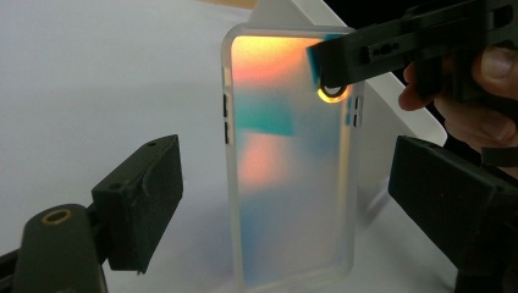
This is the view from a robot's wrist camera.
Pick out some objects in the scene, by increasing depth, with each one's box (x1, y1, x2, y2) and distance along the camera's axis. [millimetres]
translucent phone case: [222, 24, 363, 292]; 138 mm
white plastic stand: [249, 0, 446, 188]; 266 mm

